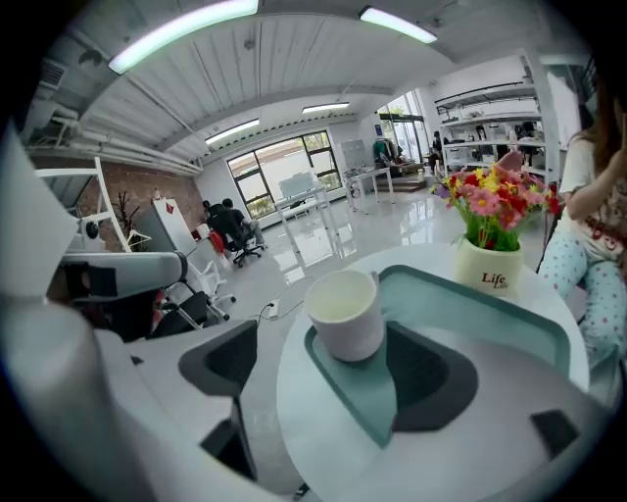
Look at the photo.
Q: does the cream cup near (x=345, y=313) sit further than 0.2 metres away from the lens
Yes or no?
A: no
